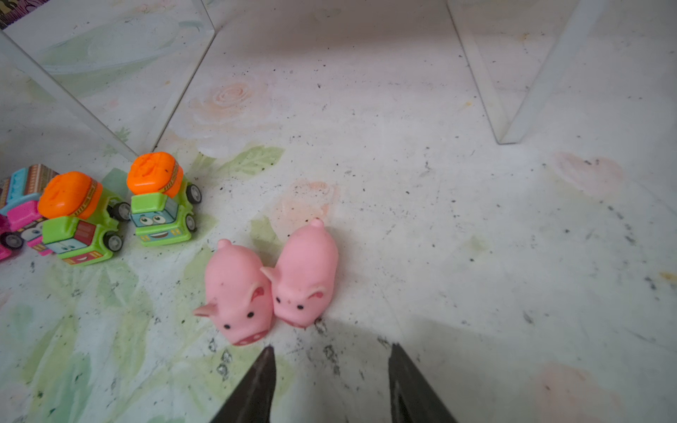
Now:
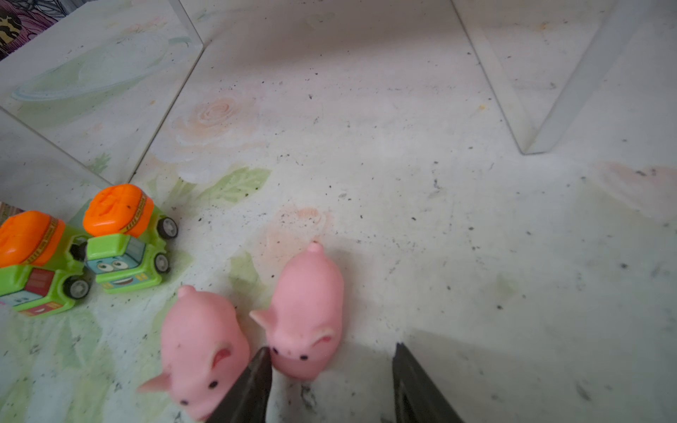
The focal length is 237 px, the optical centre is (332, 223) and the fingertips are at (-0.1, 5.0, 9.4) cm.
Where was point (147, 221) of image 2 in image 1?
[179, 185]
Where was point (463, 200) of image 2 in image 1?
[448, 178]
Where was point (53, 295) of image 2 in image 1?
[96, 245]
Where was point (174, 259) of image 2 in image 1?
[200, 221]
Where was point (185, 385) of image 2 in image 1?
[229, 313]
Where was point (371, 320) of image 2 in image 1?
[370, 269]
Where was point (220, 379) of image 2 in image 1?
[255, 311]
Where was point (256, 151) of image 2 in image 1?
[270, 132]
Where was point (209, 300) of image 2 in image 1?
[244, 251]
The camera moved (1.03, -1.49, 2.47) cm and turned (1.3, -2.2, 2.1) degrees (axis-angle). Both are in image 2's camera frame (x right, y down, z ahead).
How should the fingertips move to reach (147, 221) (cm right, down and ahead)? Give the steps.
Match in image 1: (179, 185)
Lens distortion: small
With the camera's turn undone = (179, 185) rotated by (-1.3, 2.2, -2.1) degrees = (191, 197)
Disparity in x = 191 - 147 = 44 px
Pixels from centre = 191 - 332 = -141 px
Depth = (focal length * move right - pixels from centre * move ahead) / disparity = (237 * 1.03 - (-141) * 2.47) / 44 = (244.11 - (-348.27)) / 44 = 592.38 / 44 = 13.5 cm
Right of the camera = (x - centre x) * depth / focal length = (147 - 332) * 13.5 / 237 = -10.5 cm
Down from the camera = (y - centre y) * depth / focal length = (221 - 223) * 13.5 / 237 = -0.1 cm
From the fingertips = (right, down, depth) - fingertips = (-10.5, -0.1, 13.5) - (-0.1, 5.0, 9.4) = (-10.4, -5.1, 4.1) cm
Between the fingers? no
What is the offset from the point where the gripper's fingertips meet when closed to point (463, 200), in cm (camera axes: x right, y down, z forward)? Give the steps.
Match in image 1: (448, 178)
Lens distortion: small, but non-square pixels can throw off triangulation
Estimated depth ~ 12.8 cm
Right of the camera = (x - centre x) * depth / focal length = (463 - 332) * 12.8 / 237 = 7.1 cm
Down from the camera = (y - centre y) * depth / focal length = (200 - 223) * 12.8 / 237 = -1.2 cm
From the fingertips = (right, down, depth) - fingertips = (7.1, -1.2, 12.8) - (-0.1, 5.0, 9.4) = (7.2, -6.2, 3.4) cm
Between the fingers? no
